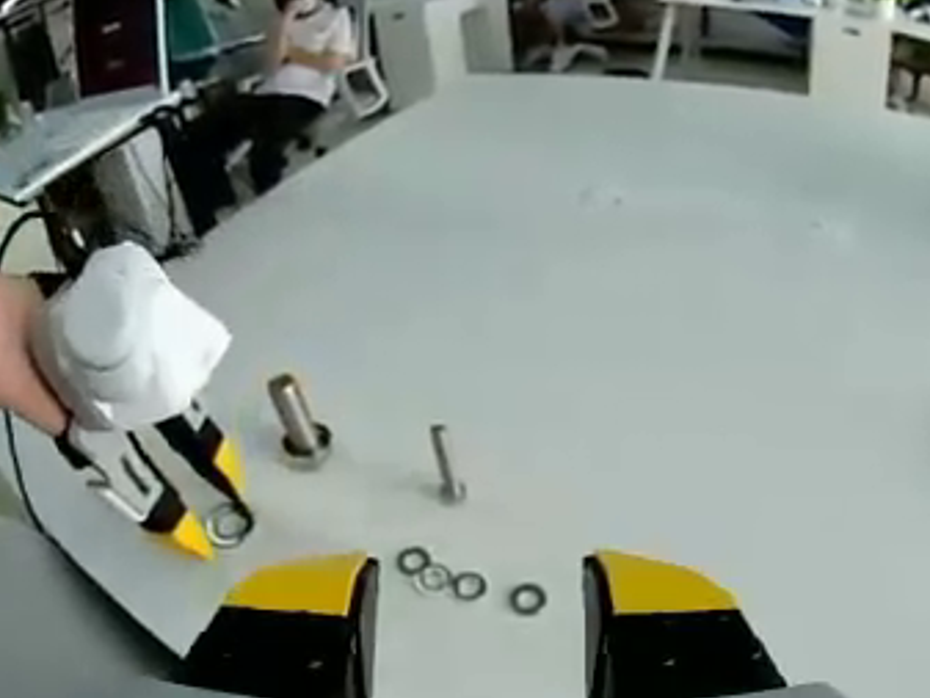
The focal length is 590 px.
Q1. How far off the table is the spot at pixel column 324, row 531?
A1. 0.0 cm

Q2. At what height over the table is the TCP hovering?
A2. 16.4 cm

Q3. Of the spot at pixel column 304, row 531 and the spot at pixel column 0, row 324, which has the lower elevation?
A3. The spot at pixel column 304, row 531

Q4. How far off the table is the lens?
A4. 28.2 cm

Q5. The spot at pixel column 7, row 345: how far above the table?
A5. 17.9 cm

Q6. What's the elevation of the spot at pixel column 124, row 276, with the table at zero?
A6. 19.9 cm

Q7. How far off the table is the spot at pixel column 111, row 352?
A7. 18.0 cm

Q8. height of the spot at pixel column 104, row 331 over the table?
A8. 18.6 cm

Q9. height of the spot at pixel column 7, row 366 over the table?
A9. 17.1 cm

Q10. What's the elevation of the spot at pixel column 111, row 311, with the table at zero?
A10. 19.2 cm

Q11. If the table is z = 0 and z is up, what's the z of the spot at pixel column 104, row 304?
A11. 19.4 cm

